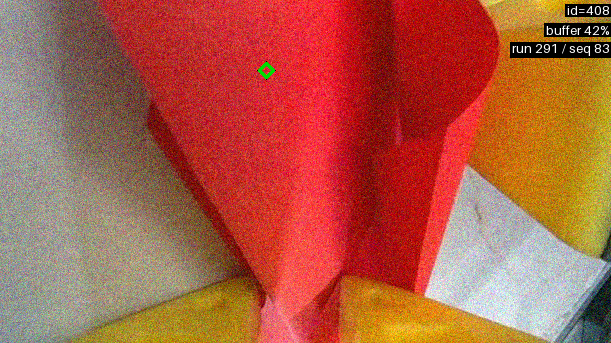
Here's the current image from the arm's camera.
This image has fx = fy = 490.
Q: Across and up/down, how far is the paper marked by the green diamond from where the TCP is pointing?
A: 0.5 cm to the left, 4.7 cm up.
